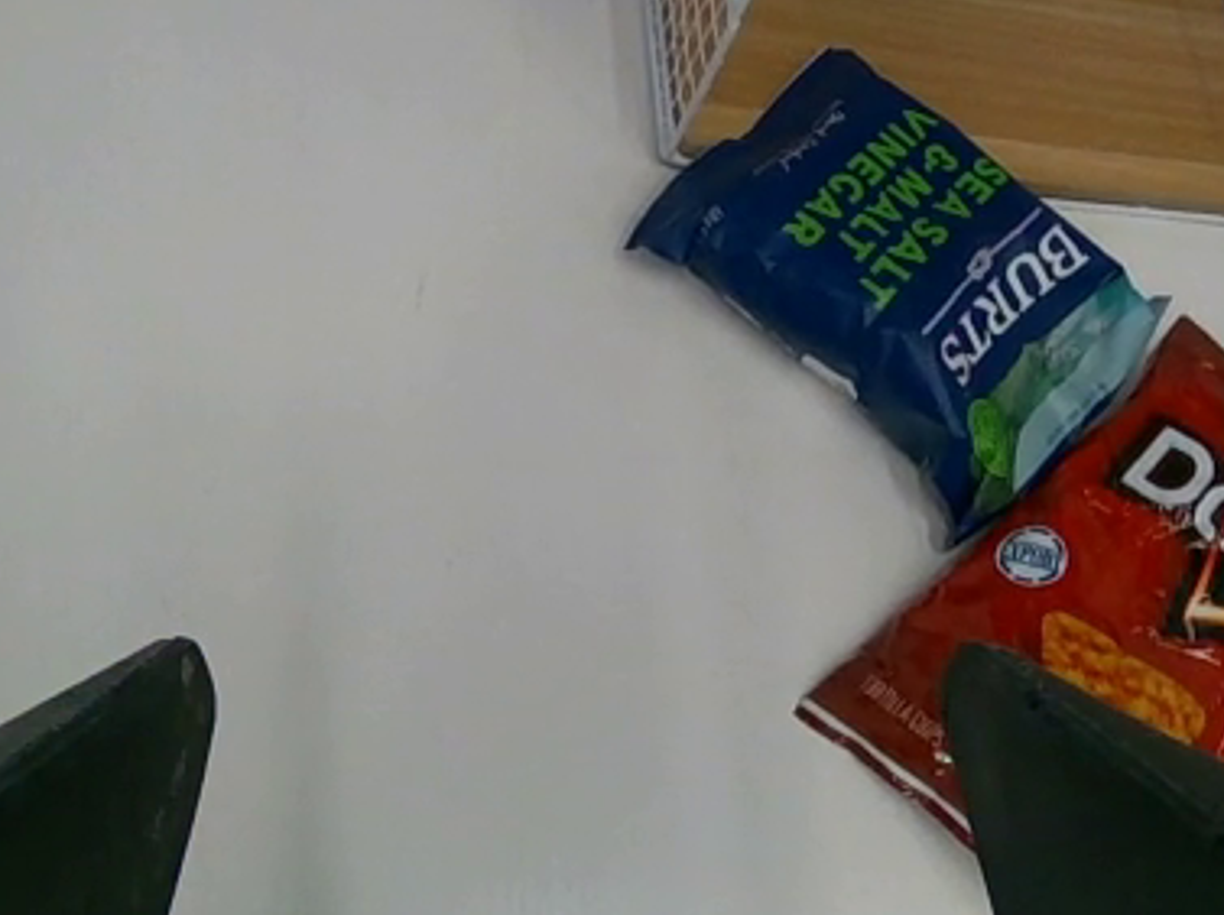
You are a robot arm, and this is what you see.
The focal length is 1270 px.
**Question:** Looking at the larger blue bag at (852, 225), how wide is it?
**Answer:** 10.4 cm

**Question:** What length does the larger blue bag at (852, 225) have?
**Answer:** 16.8 cm

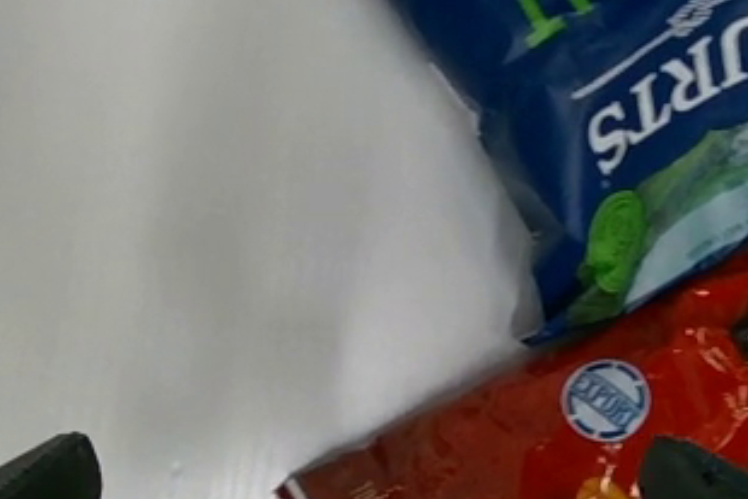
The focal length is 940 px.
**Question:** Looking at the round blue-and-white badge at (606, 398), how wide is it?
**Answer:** 2.5 cm

